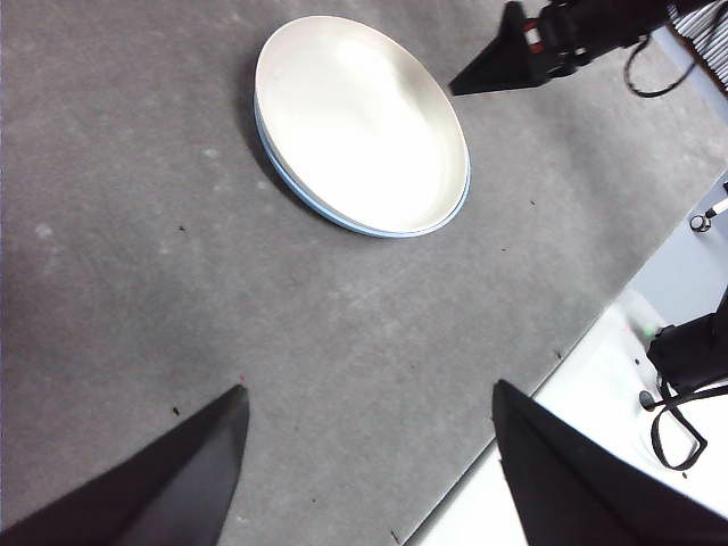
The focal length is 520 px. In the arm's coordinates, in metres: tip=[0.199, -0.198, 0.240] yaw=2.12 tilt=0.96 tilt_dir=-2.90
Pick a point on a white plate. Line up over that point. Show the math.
White plate: pixel (360, 130)
Going straight down, the gripper lands at: (225, 508)
Error right in the picture ≈ 0.071 m
Error up in the picture ≈ 0.309 m
Picture right, in the arm's axes = (cos(yaw), sin(yaw)) = (cos(2.12), sin(2.12)) = (-0.522, 0.853)
Picture up, in the arm's axes = (-sin(yaw), cos(yaw)) = (-0.853, -0.522)
Move = error right · picture right + error up · picture up = 0.071 · (-0.522, 0.853) + 0.309 · (-0.853, -0.522) = (-0.301, -0.101) m
New position = tip + move = (0.199, -0.198) + (-0.301, -0.101) = (-0.102, -0.299) m
Length of the move = √((-0.301)² + (-0.101)²) = 0.317 m
Lined up before the move (within 0.02 m)? 0.317 ≥ 0.02, so no
